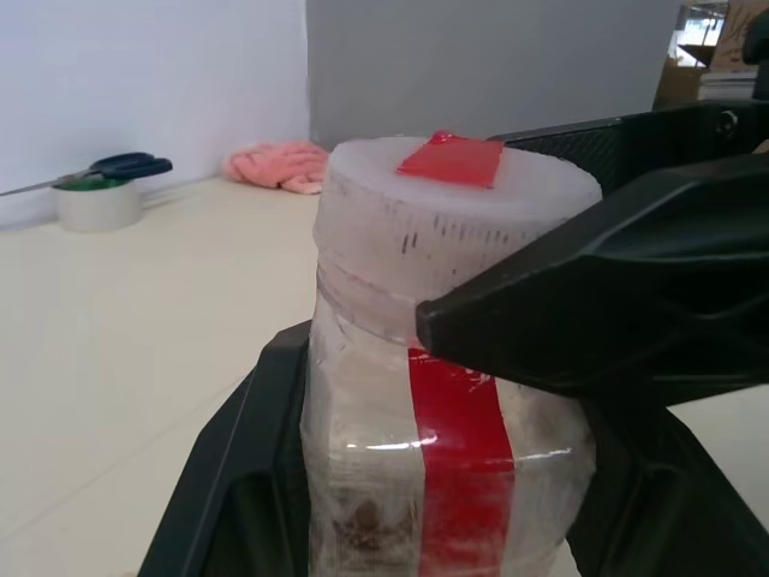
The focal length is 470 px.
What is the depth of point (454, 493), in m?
0.06
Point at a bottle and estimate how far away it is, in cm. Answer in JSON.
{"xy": [447, 469], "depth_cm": 5.7}
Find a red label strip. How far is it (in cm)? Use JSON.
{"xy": [460, 426], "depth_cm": 6.0}
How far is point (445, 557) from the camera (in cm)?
6.3
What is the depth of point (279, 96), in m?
0.77
